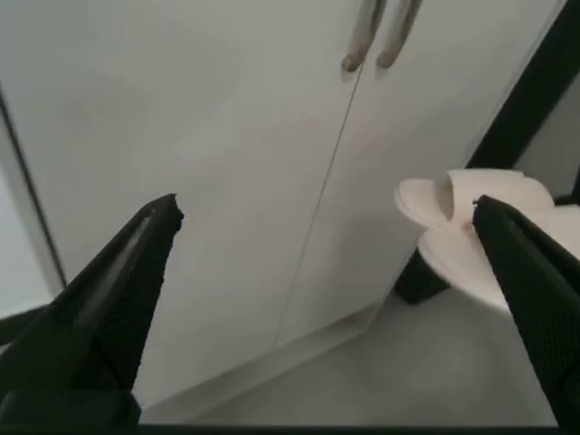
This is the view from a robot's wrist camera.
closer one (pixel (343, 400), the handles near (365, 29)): The handles near (365, 29)
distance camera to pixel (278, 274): 38.4 centimeters
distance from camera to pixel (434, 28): 31.1 centimeters
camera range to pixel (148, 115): 21.2 centimeters
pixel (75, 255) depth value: 23.7 centimeters
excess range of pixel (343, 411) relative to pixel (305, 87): 42.7 centimeters
